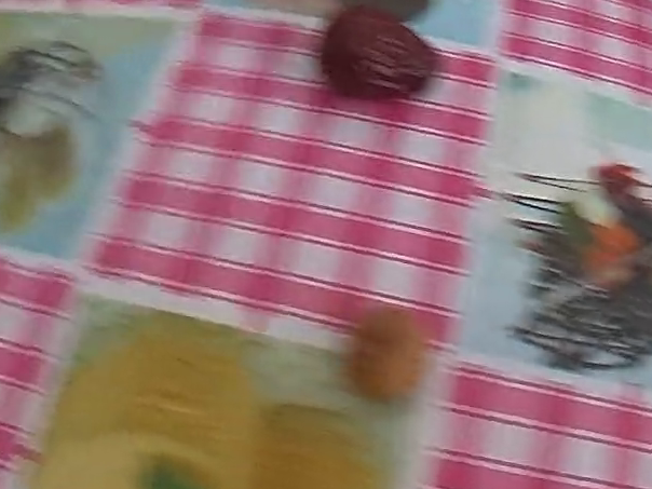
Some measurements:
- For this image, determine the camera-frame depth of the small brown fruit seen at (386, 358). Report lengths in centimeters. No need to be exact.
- about 18 centimeters
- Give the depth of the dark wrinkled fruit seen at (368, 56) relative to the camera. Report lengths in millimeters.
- about 214 millimeters
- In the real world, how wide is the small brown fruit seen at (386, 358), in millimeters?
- about 21 millimeters
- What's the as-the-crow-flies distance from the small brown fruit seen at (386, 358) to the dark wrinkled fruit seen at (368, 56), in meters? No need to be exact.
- about 0.11 meters
